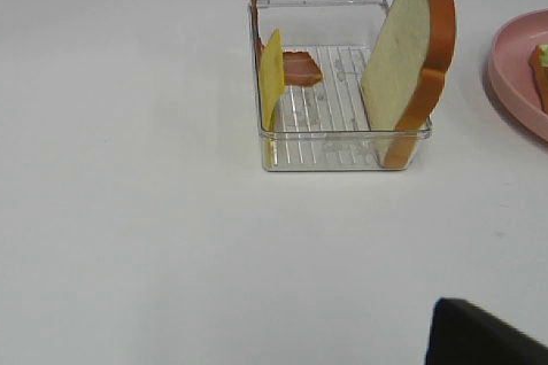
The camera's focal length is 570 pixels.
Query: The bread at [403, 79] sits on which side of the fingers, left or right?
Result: Pretty sure it's right.
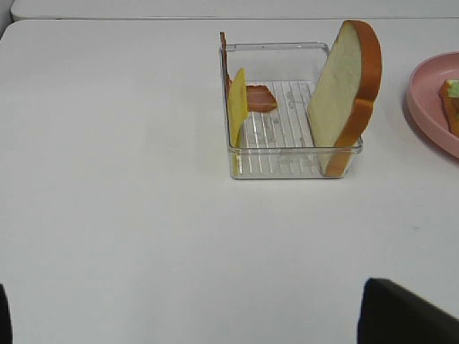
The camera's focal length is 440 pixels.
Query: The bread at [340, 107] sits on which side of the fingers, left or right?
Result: Pretty sure it's right.
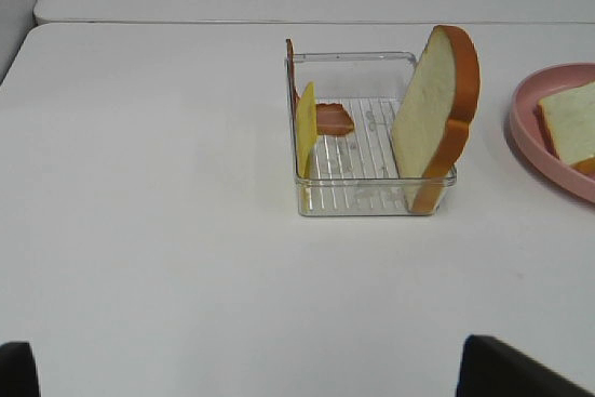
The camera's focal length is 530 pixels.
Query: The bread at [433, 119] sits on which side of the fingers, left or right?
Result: Pretty sure it's right.
